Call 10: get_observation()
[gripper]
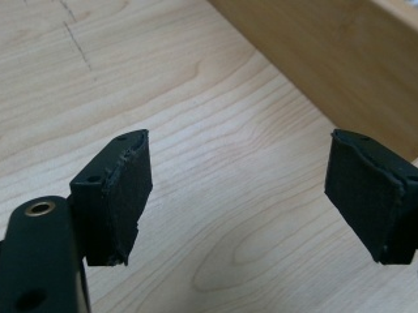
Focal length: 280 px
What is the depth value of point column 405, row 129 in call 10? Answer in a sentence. Point column 405, row 129 in call 10 appears at a camera distance of 13.6 cm.
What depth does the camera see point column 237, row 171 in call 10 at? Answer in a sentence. The camera sees point column 237, row 171 in call 10 at a depth of 16.0 cm.
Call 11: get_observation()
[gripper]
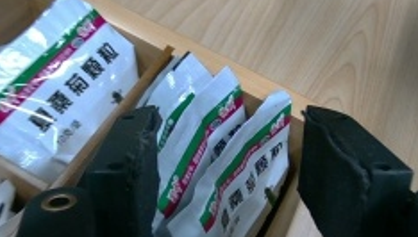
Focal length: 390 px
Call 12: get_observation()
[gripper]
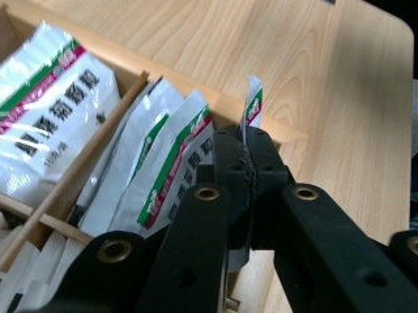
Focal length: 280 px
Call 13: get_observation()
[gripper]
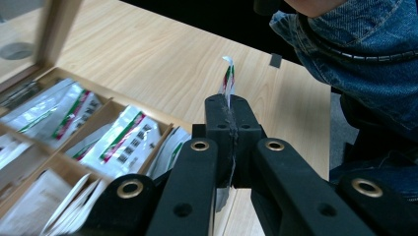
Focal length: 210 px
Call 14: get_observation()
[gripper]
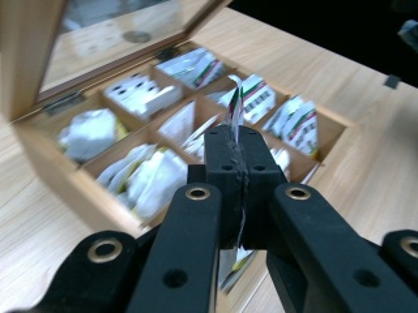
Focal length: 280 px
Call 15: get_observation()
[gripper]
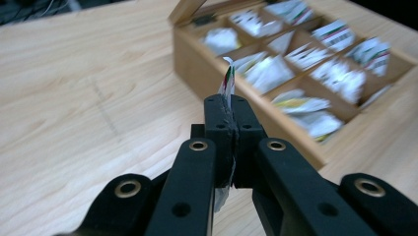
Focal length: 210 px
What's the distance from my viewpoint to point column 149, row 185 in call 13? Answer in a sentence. The image puts point column 149, row 185 in call 13 at a depth of 6.2 cm.
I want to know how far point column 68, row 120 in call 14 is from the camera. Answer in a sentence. The image puts point column 68, row 120 in call 14 at a depth of 25.7 cm.
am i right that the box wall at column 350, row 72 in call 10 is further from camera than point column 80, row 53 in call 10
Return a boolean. false
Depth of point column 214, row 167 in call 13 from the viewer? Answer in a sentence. Point column 214, row 167 in call 13 sits 6.6 cm from the camera.
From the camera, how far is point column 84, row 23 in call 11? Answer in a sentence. Point column 84, row 23 in call 11 has a depth from the camera of 15.0 cm.
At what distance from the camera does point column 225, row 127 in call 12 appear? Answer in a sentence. The camera sees point column 225, row 127 in call 12 at a depth of 12.6 cm.
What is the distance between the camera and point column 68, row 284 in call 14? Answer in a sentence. Point column 68, row 284 in call 14 has a depth from the camera of 5.2 cm.
